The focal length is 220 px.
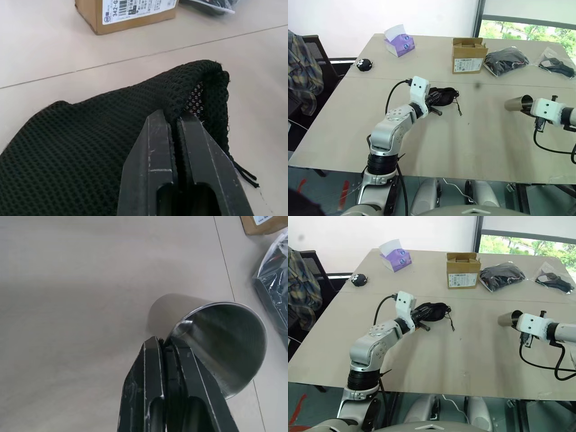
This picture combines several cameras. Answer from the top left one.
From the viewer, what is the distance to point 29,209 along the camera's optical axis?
0.116m

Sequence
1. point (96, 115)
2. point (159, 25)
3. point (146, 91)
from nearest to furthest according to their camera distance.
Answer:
1. point (146, 91)
2. point (96, 115)
3. point (159, 25)

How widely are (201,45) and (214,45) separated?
20mm

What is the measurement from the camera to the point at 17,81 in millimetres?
195

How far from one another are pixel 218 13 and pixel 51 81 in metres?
0.287

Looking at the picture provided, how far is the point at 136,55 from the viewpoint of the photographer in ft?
0.819

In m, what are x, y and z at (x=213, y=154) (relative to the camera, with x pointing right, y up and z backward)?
(0.021, -0.014, -0.066)

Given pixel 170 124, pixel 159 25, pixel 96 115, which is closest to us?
pixel 170 124

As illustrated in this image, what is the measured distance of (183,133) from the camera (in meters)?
0.073

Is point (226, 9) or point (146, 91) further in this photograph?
point (226, 9)

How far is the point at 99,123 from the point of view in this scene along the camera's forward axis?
5.75 inches

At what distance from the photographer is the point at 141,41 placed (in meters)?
0.269

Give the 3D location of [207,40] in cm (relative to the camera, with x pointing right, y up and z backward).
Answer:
(8.8, 9.4, -29.8)

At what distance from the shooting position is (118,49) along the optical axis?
9.93 inches

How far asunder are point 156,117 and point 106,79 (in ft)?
0.463

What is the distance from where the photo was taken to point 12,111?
171 mm

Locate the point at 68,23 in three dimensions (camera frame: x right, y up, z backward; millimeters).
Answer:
(-94, 105, -269)

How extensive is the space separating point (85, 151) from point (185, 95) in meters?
0.069

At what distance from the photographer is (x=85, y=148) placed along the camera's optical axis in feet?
0.423

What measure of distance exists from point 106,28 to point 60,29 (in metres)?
0.054

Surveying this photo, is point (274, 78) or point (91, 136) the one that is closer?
point (91, 136)
